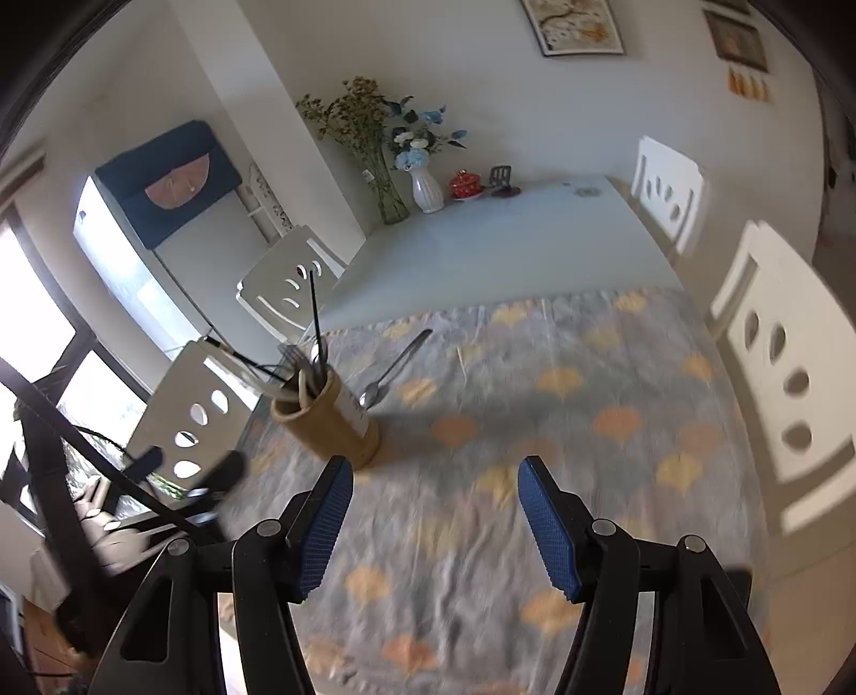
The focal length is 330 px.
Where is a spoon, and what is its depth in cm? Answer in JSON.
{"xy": [373, 394], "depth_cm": 49.0}
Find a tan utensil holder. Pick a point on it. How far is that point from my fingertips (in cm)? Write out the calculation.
Where the fingertips would meet: at (432, 469), depth ~ 12.9 cm
Tan utensil holder: at (334, 425), depth ~ 36.0 cm
Ahead = object depth - fingertip depth = 36.0 - 12.9 = 23.1 cm
Right of the fingertips ~ -10.9 cm
Down from the fingertips ~ 1.7 cm
Straight-line distance = sqrt(ahead**2 + right**2 + down**2) = sqrt(23.1**2 + (-10.9)**2 + 1.7**2) = 25.6 cm
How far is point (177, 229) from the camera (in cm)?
82.4
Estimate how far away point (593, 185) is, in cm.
76.5
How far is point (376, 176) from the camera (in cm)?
90.7
